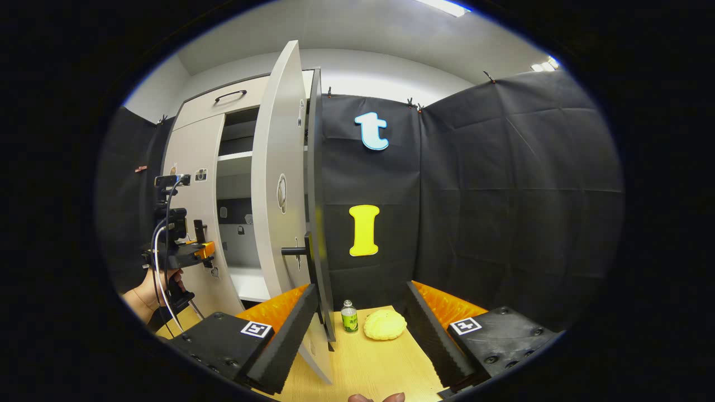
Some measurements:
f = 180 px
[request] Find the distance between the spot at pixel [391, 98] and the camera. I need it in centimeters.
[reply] Roughly 99.6 centimeters from the viewpoint.
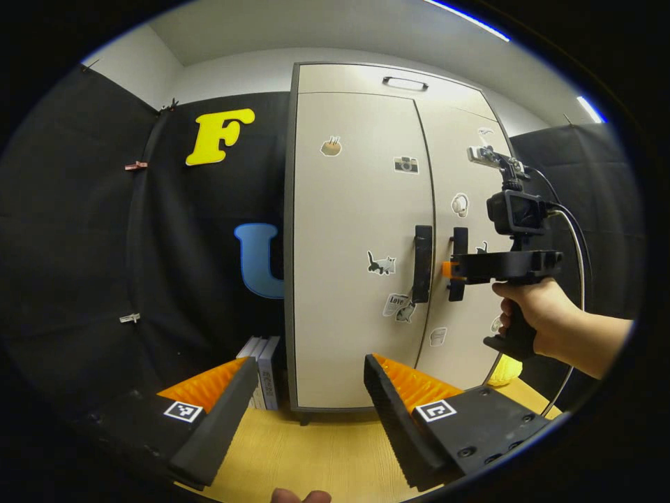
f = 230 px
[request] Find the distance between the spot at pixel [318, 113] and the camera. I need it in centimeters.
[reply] Roughly 37.6 centimeters from the viewpoint.
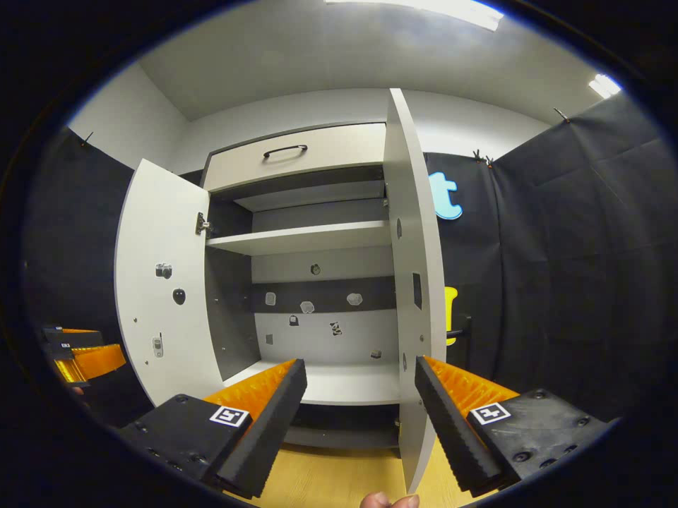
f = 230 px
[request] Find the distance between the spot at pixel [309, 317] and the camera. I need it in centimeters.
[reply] Roughly 70.0 centimeters from the viewpoint.
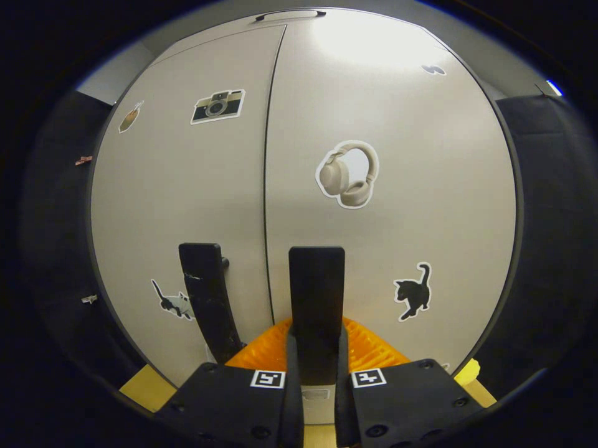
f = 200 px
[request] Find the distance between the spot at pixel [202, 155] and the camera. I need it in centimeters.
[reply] Roughly 13.5 centimeters from the viewpoint.
